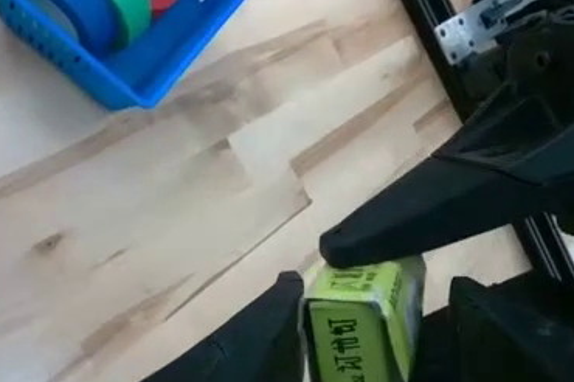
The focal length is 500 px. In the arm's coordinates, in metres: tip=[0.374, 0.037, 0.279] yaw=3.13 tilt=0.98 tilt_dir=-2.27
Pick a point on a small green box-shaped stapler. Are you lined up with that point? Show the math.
Small green box-shaped stapler: pixel (362, 348)
Where the gripper would land if it went straight down: (379, 300)
Offset right in the image ~ -0.021 m
Offset up in the image ~ -0.012 m
Image right, in the arm's axes = (cos(yaw), sin(yaw)) = (cos(3.13), sin(3.13)) = (-1.000, 0.012)
Image up, in the arm's axes = (-sin(yaw), cos(yaw)) = (-0.012, -1.000)
Move = offset right * image right + offset up * image up = -0.021 * (-1.000, 0.012) + (-0.012) * (-0.012, -1.000) = (0.021, 0.012) m
Goal = tip + move = (0.374, 0.037) + (0.021, 0.012) = (0.395, 0.049) m
Length of the move = sqrt(0.021**2 + 0.012**2) = 0.024 m
Lined up (within 0.02 m)? 0.024 >= 0.02, so no
